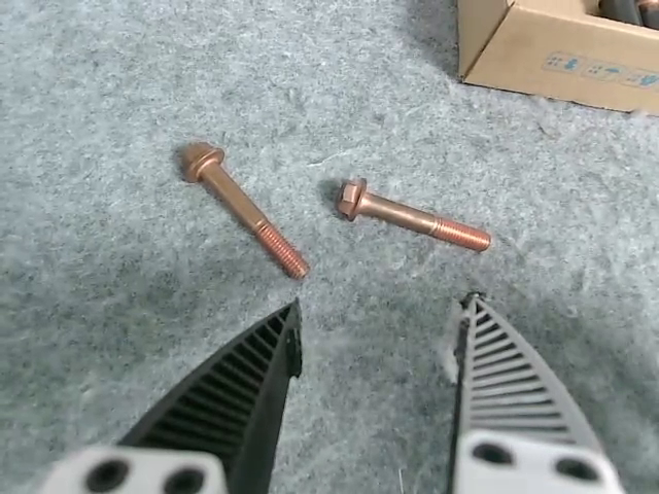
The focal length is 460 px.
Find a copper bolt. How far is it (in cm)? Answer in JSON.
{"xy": [202, 159], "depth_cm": 21.0}
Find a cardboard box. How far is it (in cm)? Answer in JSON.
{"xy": [552, 48], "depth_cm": 22.8}
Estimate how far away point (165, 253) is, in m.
0.203
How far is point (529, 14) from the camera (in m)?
0.212
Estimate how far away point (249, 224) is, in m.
0.207
